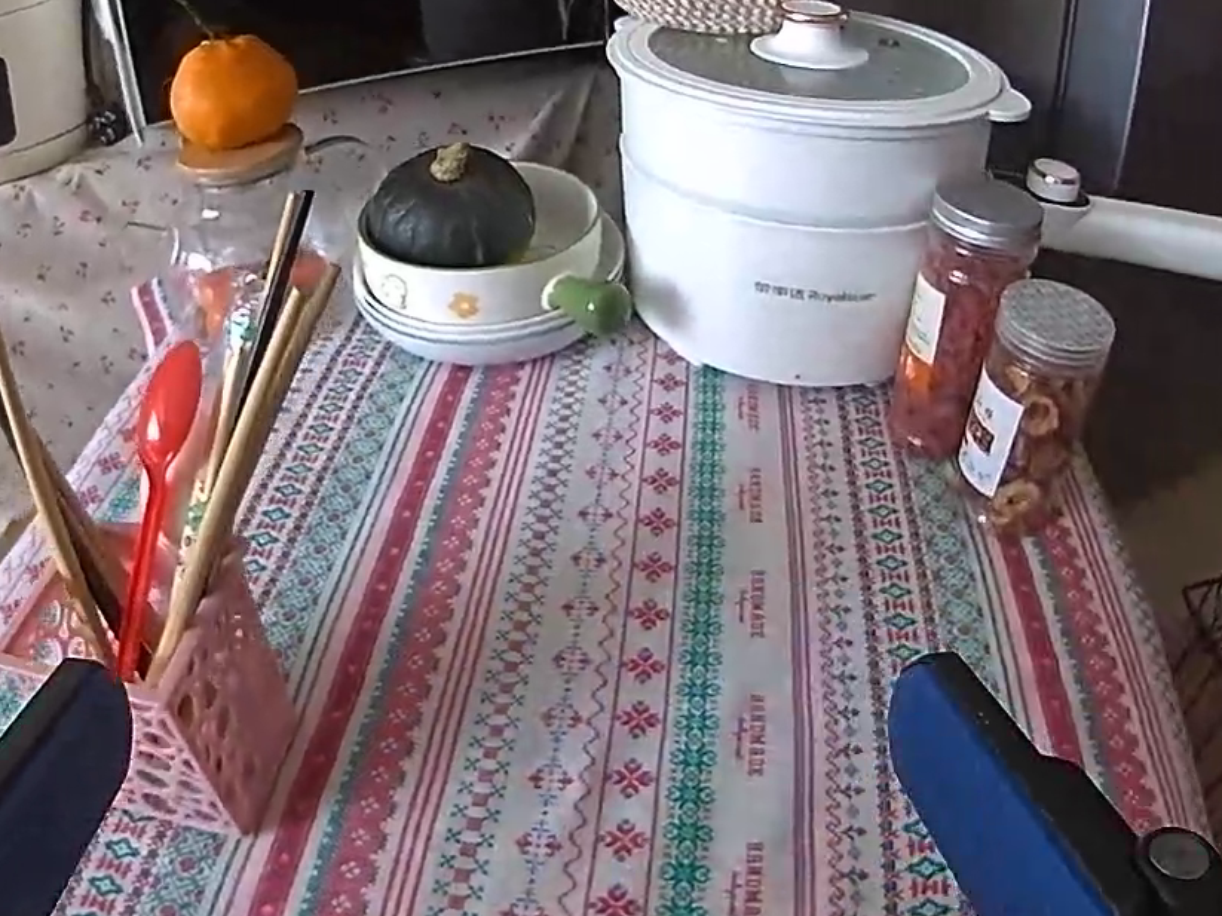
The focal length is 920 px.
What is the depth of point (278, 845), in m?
0.31
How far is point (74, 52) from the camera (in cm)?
64.5
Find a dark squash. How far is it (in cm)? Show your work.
Position in the image: (453, 207)
Opposite edges: (366, 205), (533, 205)
Size in the image = 533 - 366 = 167 px
Real size ≈ 10.0 cm
Distance = focal length * real size / size in the image = 920 * 10.0 / 167 = 55.1 cm
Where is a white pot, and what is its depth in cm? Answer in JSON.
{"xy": [784, 165], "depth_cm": 41.8}
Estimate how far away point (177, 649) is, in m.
0.27
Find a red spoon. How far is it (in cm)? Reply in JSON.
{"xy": [174, 394], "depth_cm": 28.2}
